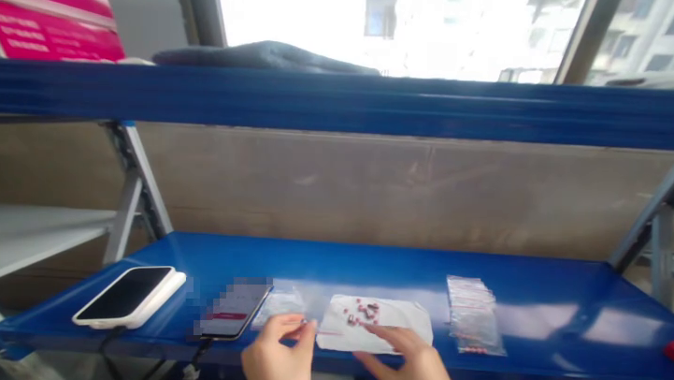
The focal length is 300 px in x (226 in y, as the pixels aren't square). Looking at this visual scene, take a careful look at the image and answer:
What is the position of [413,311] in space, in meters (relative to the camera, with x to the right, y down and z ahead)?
(0.129, 0.272, 0.451)

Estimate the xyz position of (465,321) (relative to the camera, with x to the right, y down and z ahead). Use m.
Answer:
(0.200, 0.272, 0.406)

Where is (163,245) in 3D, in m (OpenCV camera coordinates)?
(-0.436, 0.197, 0.794)

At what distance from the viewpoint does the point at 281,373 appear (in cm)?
24.9

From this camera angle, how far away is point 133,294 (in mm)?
559

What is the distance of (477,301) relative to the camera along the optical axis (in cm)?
44.9

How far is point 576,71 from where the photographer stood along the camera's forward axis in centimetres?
68.8

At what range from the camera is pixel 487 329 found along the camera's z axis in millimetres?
392

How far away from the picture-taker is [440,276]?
57.9 centimetres

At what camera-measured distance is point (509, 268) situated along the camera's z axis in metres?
0.626

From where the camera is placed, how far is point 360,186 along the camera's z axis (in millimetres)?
1030

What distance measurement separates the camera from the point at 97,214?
72.0 centimetres
